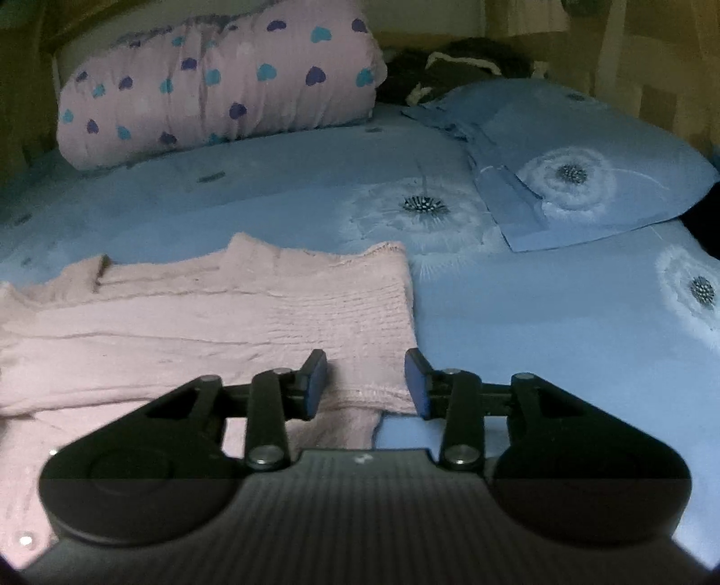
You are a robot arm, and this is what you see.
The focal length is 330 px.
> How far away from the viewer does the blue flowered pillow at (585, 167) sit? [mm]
Depth: 306 millimeters.
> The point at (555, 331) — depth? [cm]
Depth: 19.7 centimeters.
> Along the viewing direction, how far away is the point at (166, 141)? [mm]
Close to 645 millimeters.
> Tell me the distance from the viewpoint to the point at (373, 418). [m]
Approximately 0.154 meters.
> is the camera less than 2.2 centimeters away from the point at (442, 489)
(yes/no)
no
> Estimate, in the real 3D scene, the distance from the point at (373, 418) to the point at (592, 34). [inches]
~36.0 inches
